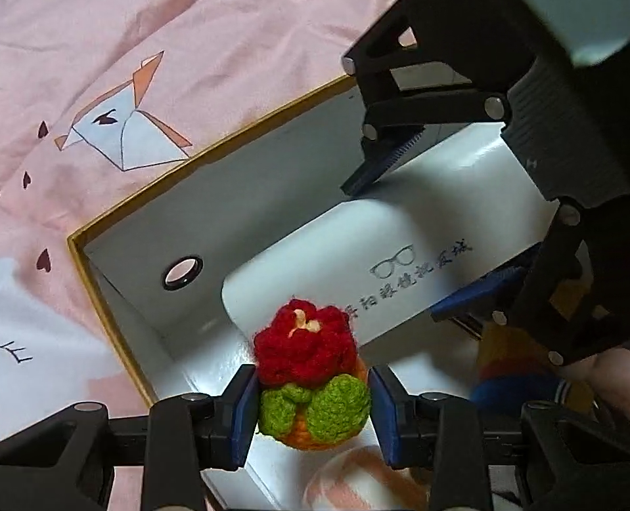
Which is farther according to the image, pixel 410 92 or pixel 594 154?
pixel 410 92

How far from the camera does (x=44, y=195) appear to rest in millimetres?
304

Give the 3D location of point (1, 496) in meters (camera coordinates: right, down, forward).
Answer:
(-0.047, 0.036, 0.055)

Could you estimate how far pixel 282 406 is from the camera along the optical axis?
135mm

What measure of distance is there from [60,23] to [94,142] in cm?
19.2

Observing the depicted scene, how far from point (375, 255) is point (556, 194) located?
0.080 metres

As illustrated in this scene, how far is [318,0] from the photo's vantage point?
39.7cm

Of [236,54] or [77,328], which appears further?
[236,54]

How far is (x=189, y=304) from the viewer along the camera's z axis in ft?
0.832

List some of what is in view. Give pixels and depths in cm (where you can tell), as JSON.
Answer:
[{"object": "crocheted flower", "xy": [311, 380], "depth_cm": 13.4}, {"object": "box", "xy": [101, 273]}]

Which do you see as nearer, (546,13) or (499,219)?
(546,13)

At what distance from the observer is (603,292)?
5.23 inches

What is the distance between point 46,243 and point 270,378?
0.719ft

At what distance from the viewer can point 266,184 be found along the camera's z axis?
22.2 centimetres

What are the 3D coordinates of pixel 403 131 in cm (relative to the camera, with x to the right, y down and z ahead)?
(3.2, -4.5, 17.3)

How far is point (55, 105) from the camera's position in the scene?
354mm

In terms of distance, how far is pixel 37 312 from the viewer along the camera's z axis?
244 mm

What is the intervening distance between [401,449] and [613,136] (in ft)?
0.244
